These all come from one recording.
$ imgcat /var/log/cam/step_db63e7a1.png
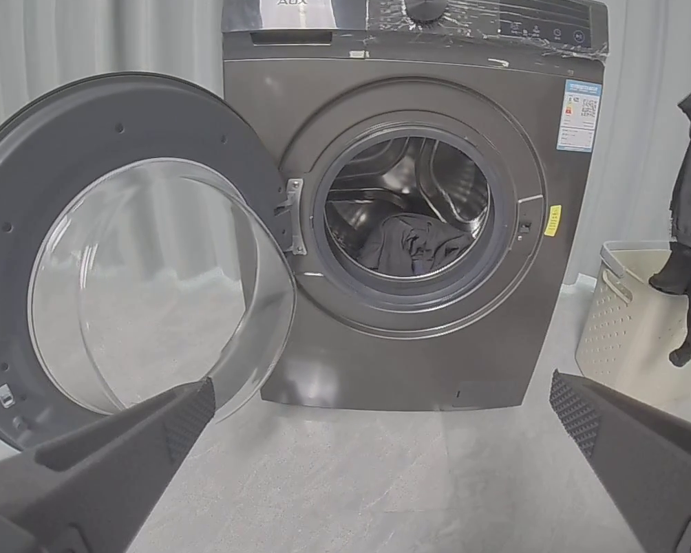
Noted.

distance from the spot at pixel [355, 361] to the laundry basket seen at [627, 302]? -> 59.3 cm or so.
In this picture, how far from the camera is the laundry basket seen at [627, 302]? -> Roughly 64.2 cm from the viewpoint.
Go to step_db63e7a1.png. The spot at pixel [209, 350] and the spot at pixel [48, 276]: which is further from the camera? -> My answer is the spot at pixel [209, 350].
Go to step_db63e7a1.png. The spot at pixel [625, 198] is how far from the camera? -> Somewhere near 101.9 cm.
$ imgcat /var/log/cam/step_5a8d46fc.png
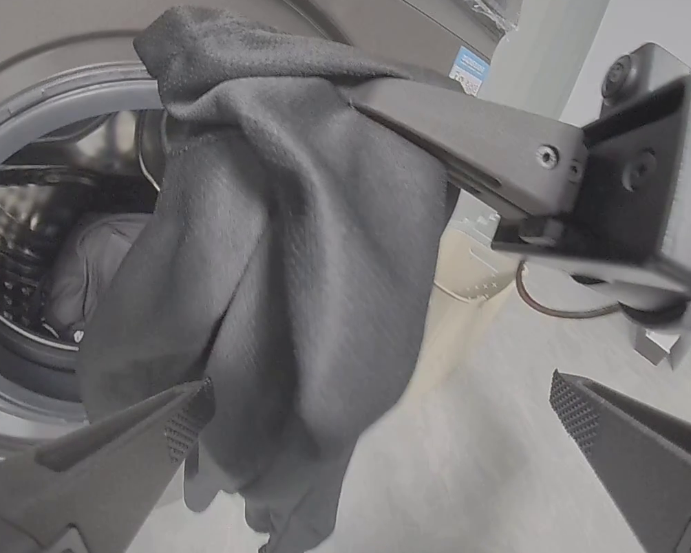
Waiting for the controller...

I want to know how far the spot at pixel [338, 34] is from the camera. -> Estimated at 19.9 cm.
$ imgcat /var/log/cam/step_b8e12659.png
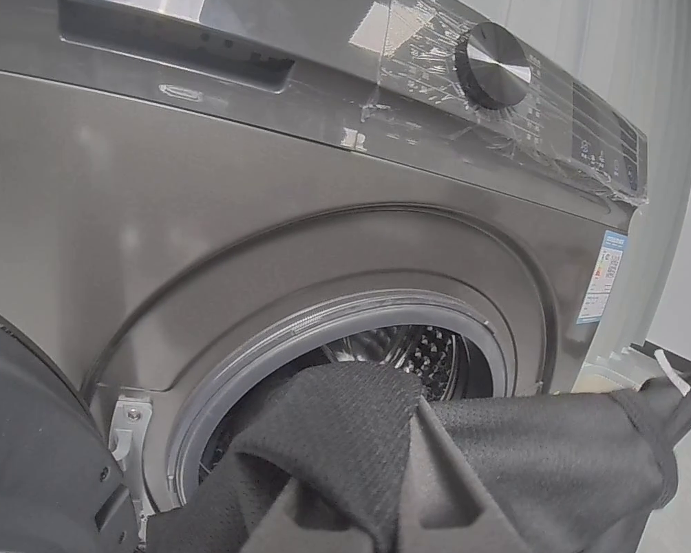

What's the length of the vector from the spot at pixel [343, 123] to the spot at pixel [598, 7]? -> Roughly 141.6 cm.
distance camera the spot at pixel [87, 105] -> It's about 13.8 cm away.
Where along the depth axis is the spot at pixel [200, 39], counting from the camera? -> Roughly 14.1 cm.
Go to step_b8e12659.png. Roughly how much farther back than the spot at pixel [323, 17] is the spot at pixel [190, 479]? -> The gap is 9.3 cm.
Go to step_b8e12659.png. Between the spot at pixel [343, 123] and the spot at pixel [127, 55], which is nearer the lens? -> That would be the spot at pixel [127, 55].
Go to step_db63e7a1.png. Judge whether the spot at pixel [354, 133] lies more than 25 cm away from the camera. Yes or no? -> yes
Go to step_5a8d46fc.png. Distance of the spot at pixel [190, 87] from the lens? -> 9.5 cm, roughly.
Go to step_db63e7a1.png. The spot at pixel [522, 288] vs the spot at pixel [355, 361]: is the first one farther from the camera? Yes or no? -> no
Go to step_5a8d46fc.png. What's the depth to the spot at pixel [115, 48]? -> Approximately 14.0 cm.
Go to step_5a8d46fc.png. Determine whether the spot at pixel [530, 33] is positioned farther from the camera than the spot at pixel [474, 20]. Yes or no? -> yes
